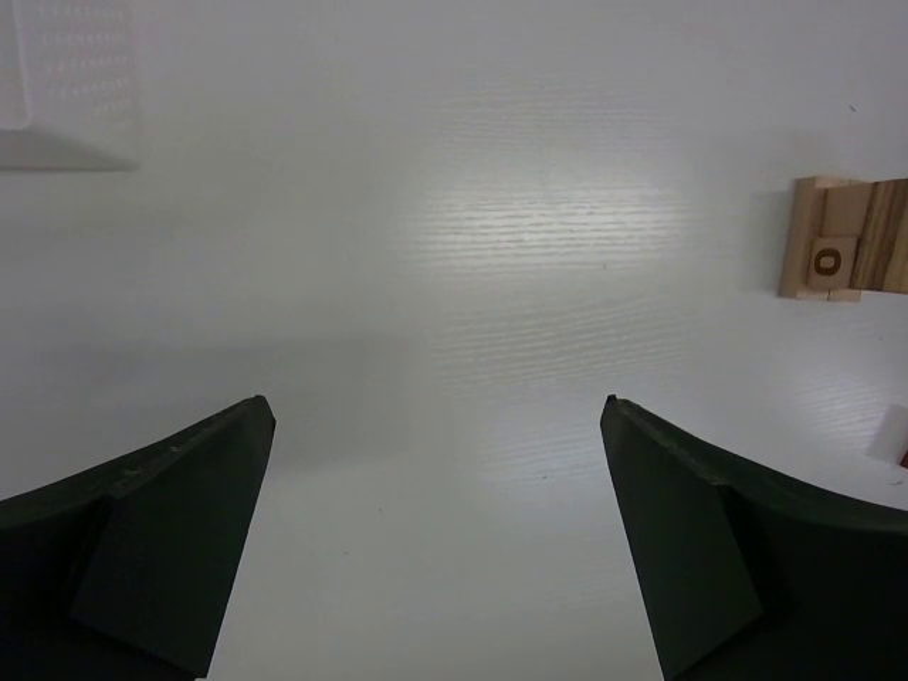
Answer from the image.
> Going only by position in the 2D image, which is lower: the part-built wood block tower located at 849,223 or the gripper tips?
The gripper tips are lower in the 2D image.
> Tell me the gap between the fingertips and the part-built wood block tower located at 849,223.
30 centimeters away.
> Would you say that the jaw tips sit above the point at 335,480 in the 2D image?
Yes.
